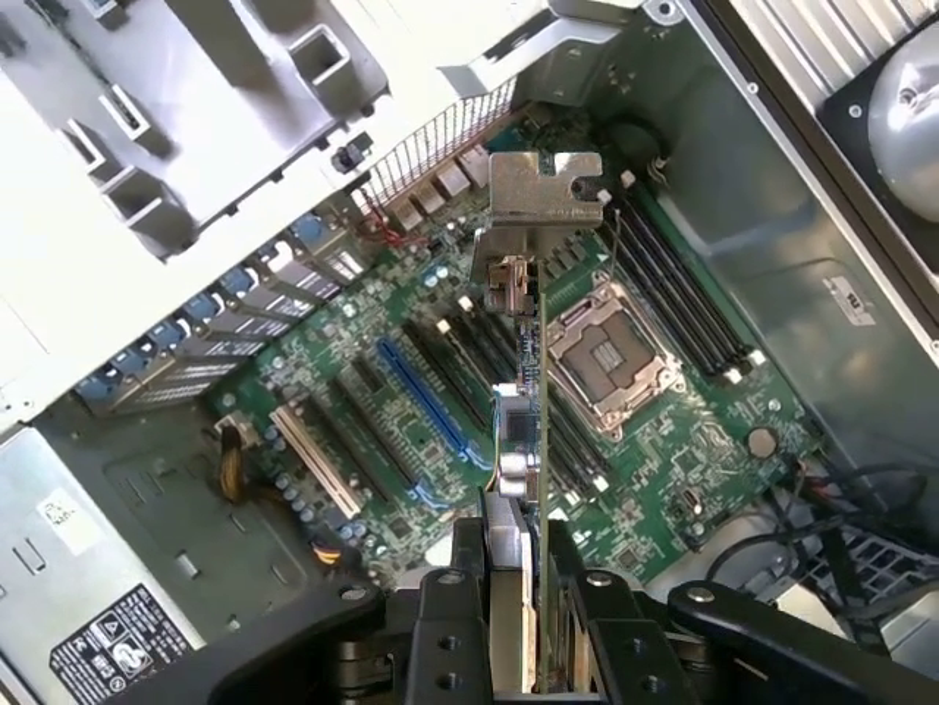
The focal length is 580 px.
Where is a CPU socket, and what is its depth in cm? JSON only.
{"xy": [611, 360], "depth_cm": 39.2}
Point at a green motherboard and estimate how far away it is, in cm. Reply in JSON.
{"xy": [682, 469], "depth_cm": 39.7}
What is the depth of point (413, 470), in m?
0.388
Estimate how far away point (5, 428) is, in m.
0.234
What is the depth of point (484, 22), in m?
0.257
